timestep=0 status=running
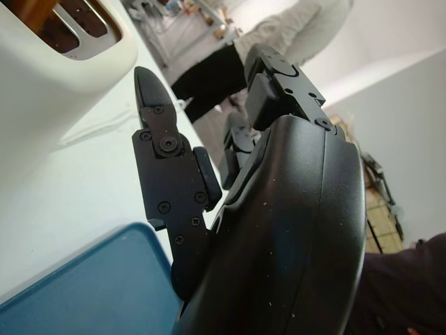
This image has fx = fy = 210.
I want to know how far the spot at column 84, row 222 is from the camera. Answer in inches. 9.5 inches
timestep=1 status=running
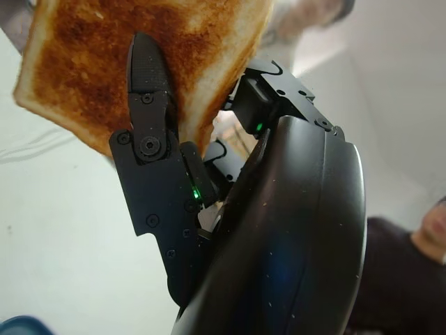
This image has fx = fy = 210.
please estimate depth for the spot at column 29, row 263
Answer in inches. 10.5 inches
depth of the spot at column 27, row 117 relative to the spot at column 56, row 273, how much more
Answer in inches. 3.5 inches
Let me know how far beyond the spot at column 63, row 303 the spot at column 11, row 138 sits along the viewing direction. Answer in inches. 2.4 inches
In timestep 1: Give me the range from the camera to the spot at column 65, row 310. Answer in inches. 10.8 inches
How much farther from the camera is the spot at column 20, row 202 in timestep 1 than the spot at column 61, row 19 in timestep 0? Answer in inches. 7.3 inches
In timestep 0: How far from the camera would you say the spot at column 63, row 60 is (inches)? 4.2 inches
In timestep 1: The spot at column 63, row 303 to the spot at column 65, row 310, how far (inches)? 0.4 inches
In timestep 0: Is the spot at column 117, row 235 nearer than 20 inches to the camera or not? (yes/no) yes
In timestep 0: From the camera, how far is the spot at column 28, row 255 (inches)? 7.4 inches
